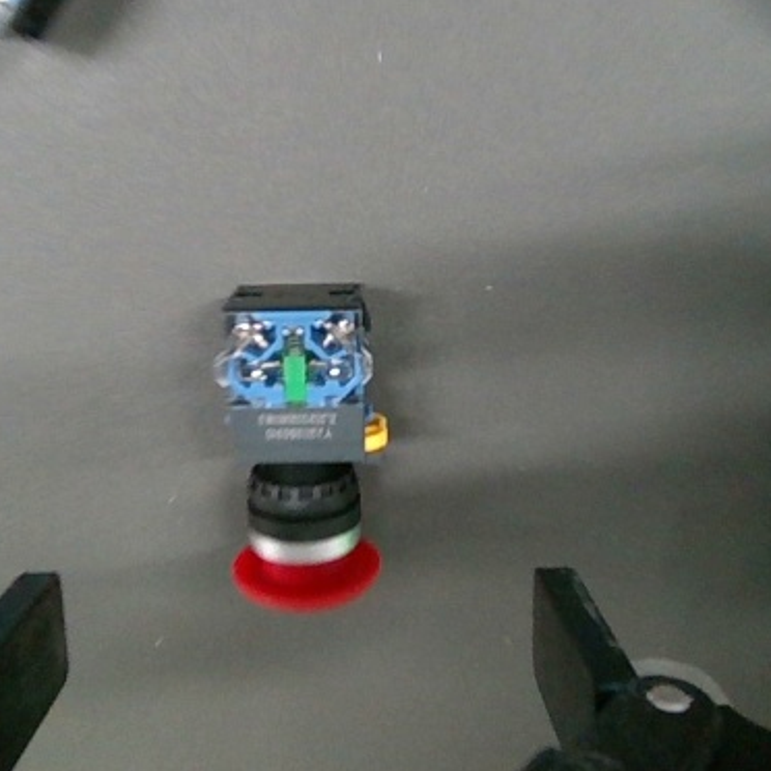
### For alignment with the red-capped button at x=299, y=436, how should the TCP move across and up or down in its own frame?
Left by 3 mm, up by 31 mm

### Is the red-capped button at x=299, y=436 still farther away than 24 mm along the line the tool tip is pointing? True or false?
True

